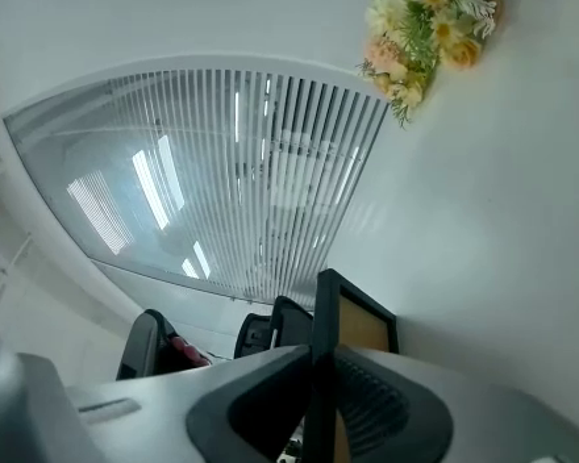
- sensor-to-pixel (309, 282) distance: 36 inches.
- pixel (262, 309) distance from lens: 48 inches.
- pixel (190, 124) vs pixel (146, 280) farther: Pixel (146, 280).
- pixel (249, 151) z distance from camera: 20 inches.
